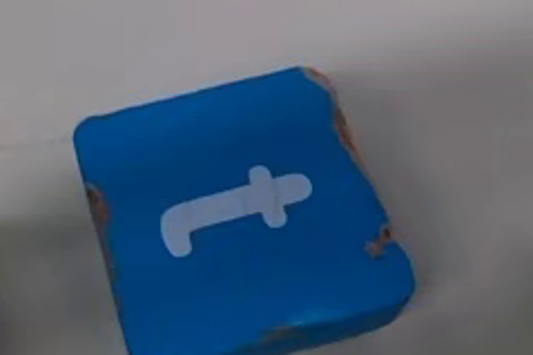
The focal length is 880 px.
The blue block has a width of 0.031 m.
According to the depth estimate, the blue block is 0.096 m from the camera.
